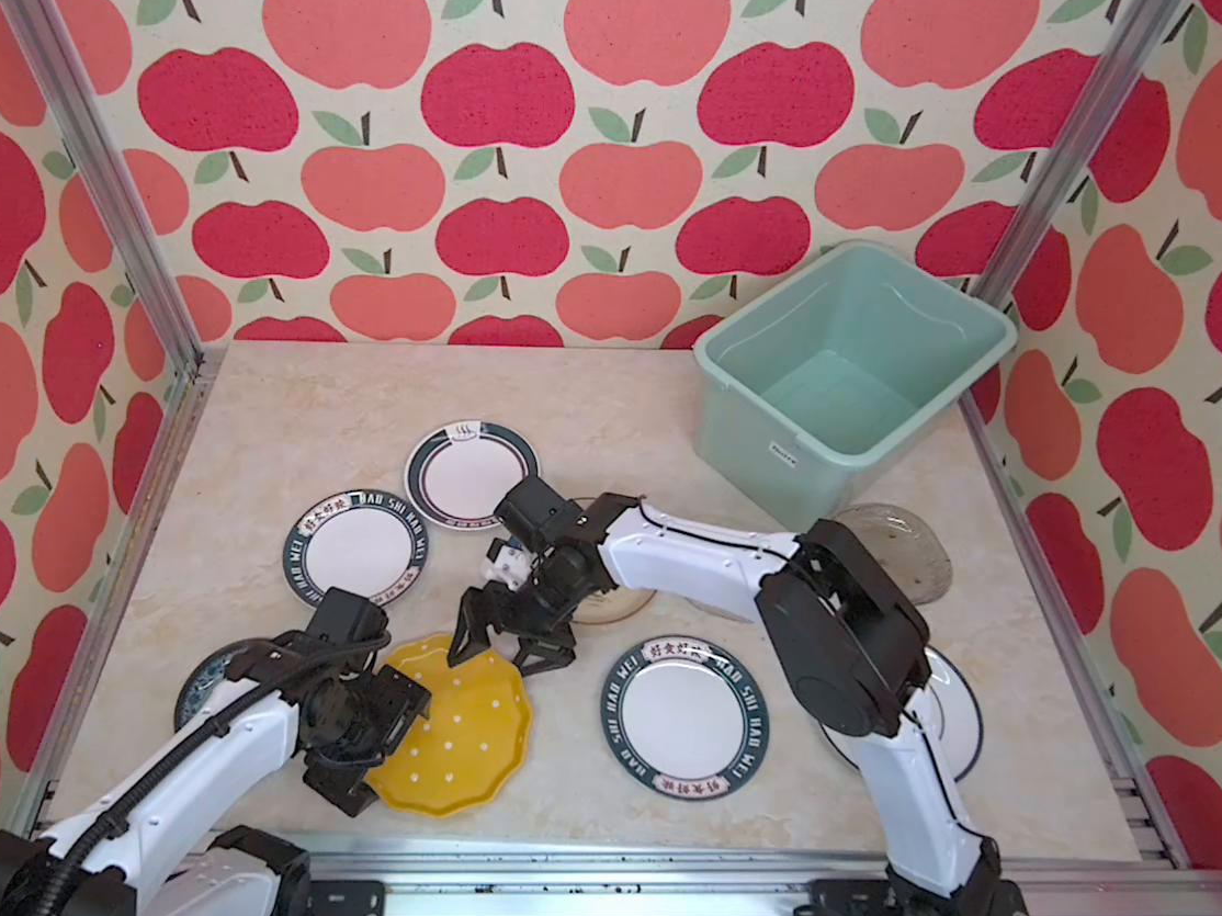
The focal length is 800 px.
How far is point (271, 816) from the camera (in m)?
0.82
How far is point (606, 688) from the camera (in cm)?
88.9
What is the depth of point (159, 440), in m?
1.20
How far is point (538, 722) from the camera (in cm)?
88.5
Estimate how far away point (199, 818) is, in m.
0.50
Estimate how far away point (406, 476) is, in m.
1.07
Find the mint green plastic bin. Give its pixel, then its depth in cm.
(795, 397), 119.2 cm
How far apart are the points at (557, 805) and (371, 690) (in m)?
0.23
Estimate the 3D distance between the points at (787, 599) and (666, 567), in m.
0.12
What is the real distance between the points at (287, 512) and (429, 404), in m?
0.26
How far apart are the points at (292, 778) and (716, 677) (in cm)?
47.1
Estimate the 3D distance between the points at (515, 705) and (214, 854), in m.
0.34
